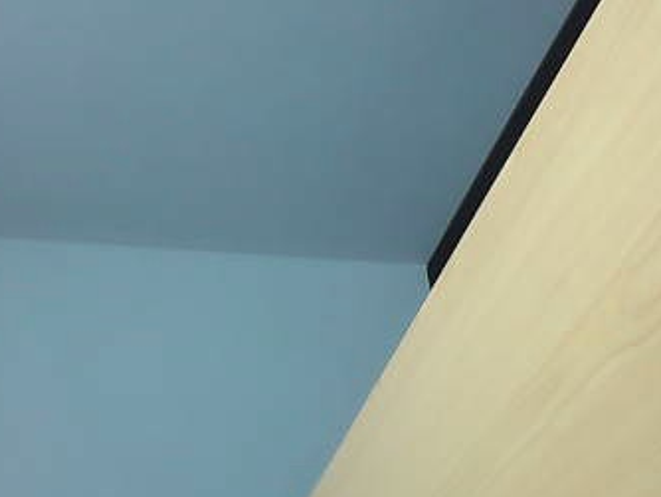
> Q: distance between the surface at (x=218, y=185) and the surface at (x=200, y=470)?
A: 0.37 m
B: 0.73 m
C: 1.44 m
B
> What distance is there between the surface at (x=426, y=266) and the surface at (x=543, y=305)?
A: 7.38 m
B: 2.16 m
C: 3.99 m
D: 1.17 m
B
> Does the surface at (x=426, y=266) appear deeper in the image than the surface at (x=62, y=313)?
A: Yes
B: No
A
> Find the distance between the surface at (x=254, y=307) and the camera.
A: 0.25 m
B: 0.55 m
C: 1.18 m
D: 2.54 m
D
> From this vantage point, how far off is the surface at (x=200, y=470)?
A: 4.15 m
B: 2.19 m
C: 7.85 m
B
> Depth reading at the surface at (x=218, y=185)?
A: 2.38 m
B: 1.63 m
A
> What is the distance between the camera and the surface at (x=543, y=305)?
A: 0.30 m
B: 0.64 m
B
